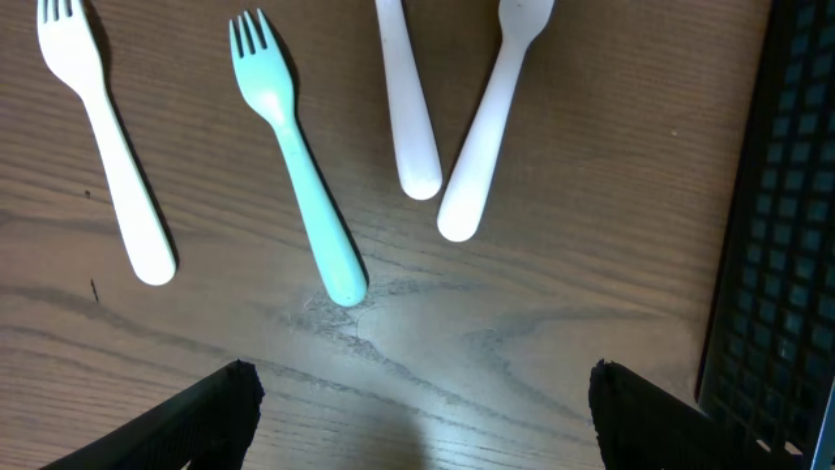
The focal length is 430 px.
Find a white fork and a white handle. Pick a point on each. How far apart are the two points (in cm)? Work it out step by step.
White fork: pixel (65, 37), depth ≈ 20.6 cm
White handle: pixel (415, 150), depth ≈ 21.5 cm
Offset across the image ≈ 18.0 cm
Depth offset = 21.5 - 20.6 = 0.9 cm
Total distance = sqrt(offset across the image^2 + depth offset^2) = sqrt(18.0^2 + 0.9^2) = 18.0 cm
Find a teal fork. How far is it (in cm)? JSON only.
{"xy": [262, 73], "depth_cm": 20.7}
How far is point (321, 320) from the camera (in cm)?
24.1
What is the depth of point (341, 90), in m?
0.219
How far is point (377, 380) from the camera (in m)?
0.247
